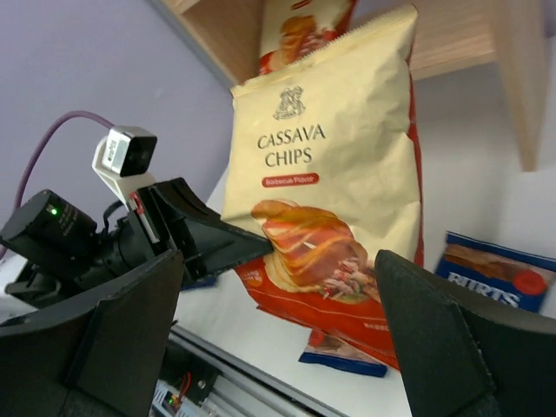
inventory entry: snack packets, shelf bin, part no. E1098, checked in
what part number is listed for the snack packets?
the part number listed is E1098.

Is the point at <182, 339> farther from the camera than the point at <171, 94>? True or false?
False.

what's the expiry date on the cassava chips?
i can't tell, no expiry date is visible in the photo.

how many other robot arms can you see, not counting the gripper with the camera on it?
just one

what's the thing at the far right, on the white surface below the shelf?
it's a dark blue snack packet with a reddish-brown section.

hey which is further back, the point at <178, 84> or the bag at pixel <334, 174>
The point at <178, 84>.

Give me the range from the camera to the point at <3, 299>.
14.2 inches.

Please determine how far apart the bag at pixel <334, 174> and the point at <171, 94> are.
33.0 inches.

